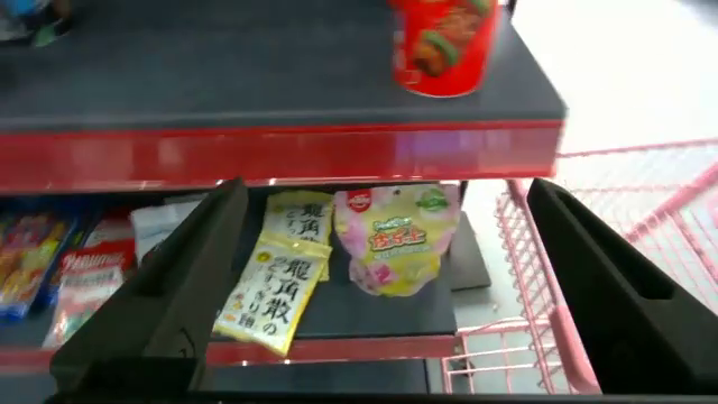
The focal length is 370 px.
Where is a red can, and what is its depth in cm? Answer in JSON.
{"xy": [444, 27], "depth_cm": 22.0}
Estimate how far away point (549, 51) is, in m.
1.886
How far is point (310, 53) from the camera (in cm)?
30.0
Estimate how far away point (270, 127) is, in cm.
24.1
